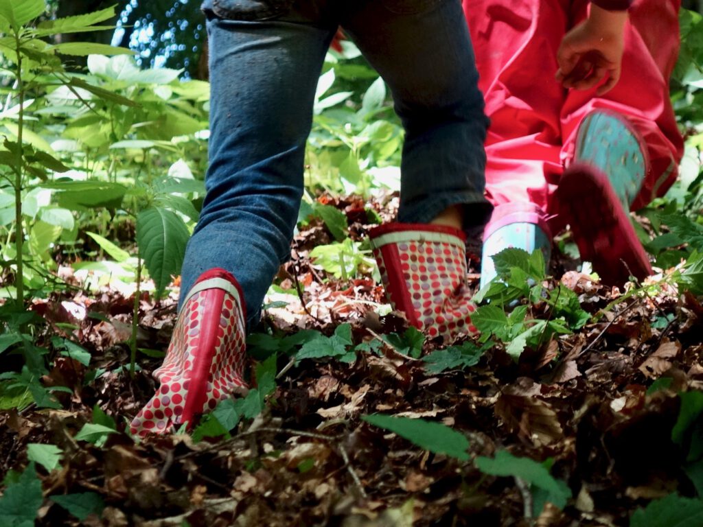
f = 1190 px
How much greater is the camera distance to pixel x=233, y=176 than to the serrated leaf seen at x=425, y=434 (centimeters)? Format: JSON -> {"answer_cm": 53}
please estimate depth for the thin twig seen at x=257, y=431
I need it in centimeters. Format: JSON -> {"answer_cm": 118}
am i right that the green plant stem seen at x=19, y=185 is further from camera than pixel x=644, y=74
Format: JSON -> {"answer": false}
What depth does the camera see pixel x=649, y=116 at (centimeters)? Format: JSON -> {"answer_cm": 210}
